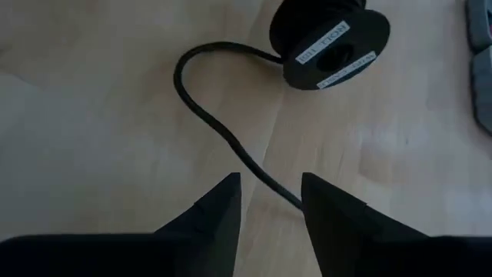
For 'the gripper does not have the dark disc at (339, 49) on its ___ side' to be inaccurate in the camera view, which word goes in the blank, left or right?
right
Suppose a fan blew on the spool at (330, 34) from the side that faces away from the centre of the picture. Which way would it get pushed, left or right?
left
Would the dark disc be on the right or left hand side of a person facing the camera head-on?
left
